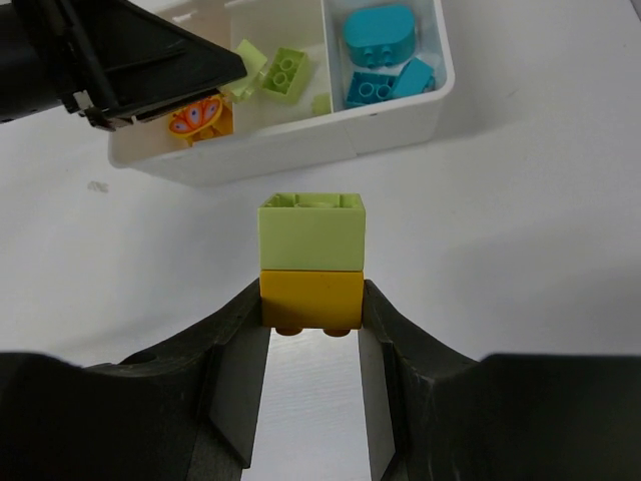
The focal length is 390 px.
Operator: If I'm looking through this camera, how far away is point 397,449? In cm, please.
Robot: 6.5 centimeters.
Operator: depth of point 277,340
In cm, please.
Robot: 36.1 centimeters.
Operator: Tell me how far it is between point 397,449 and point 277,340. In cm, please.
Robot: 30.8 centimeters.
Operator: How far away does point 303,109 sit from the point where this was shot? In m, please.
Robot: 0.379 meters.
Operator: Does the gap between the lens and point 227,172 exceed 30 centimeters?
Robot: Yes.
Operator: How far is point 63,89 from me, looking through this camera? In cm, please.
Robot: 21.0 centimeters.
